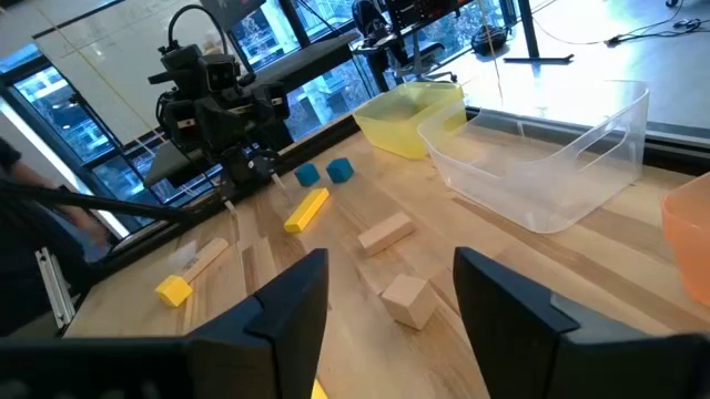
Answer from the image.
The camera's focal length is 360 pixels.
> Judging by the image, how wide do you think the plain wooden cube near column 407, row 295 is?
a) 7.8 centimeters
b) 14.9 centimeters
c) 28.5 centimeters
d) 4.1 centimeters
d) 4.1 centimeters
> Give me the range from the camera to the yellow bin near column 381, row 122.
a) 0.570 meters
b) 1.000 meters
a) 0.570 meters
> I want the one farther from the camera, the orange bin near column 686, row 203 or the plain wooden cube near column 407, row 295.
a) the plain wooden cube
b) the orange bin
a) the plain wooden cube
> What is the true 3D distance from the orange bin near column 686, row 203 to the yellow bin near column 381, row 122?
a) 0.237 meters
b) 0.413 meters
b) 0.413 meters
